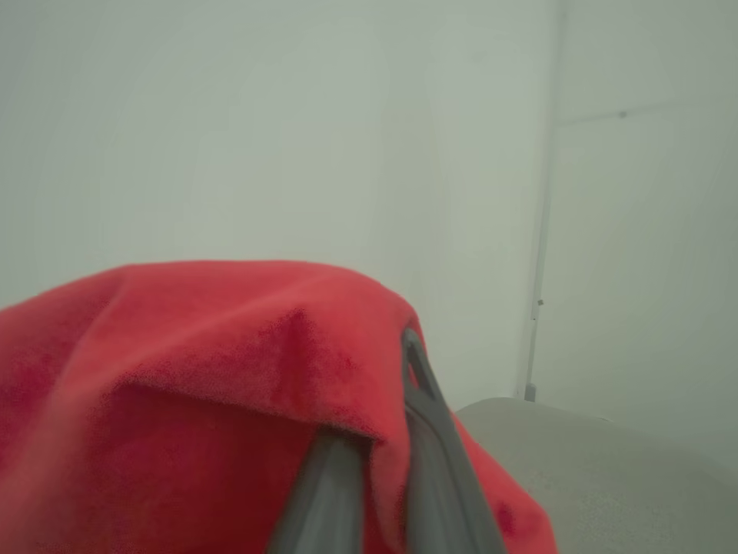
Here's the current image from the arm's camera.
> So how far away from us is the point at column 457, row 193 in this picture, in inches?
30.9 inches
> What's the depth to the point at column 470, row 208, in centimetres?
82.2 centimetres
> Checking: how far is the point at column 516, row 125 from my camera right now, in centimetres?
86.9 centimetres
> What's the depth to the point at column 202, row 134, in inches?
17.8 inches
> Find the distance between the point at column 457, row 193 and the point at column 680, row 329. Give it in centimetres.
54.2 centimetres
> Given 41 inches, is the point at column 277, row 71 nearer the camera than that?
yes
